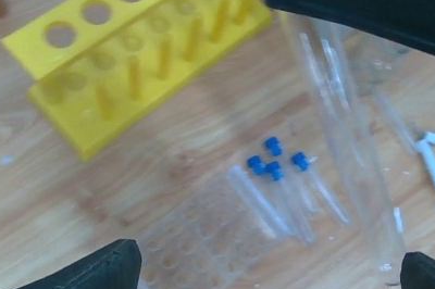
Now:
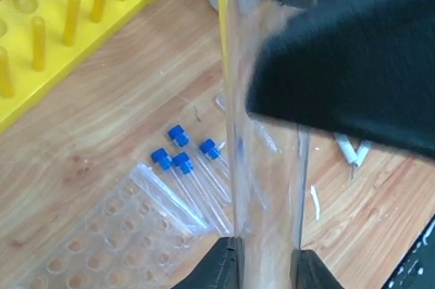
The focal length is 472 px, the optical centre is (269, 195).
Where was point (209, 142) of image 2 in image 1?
[300, 155]
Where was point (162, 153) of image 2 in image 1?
[257, 160]
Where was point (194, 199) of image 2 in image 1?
[280, 204]
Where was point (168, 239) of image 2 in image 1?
[252, 237]
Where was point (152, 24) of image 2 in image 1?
[263, 47]
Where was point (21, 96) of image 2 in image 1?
[146, 99]
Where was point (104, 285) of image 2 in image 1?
[191, 269]
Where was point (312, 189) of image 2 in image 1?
[396, 210]
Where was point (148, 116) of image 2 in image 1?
[249, 127]
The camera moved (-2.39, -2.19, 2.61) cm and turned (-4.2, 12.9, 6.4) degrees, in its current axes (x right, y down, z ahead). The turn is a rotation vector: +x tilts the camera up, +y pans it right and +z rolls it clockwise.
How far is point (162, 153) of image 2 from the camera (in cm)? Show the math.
Match in image 1: (257, 160)
Lens distortion: small
Without the rotation = (257, 160) rotated by (4.2, -12.9, -6.4) degrees = (142, 131)
Disparity in y = 131 − 153 = -22 px
Pixels from centre = 131 − 195 = -64 px
Depth = (focal length × move down − pixels from centre × move ahead) ÷ disparity = (472 × (-2.19) − (-64) × 2.61) ÷ (-22) = (-1033.68 − (-167.04)) ÷ (-22) = -866.64 ÷ (-22) = 39.4 cm
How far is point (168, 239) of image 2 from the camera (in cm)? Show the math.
Match in image 1: (252, 237)
Lens distortion: small
Without the rotation = (252, 237) rotated by (4.2, -12.9, -6.4) degrees = (146, 211)
Disparity in y = 211 − 239 = -28 px
Pixels from centre = 211 − 195 = 16 px
Depth = (focal length × move down − pixels from centre × move ahead) ÷ disparity = (472 × (-2.19) − 16 × 2.61) ÷ (-28) = (-1033.68 − 41.76) ÷ (-28) = -1075.44 ÷ (-28) = 38.4 cm
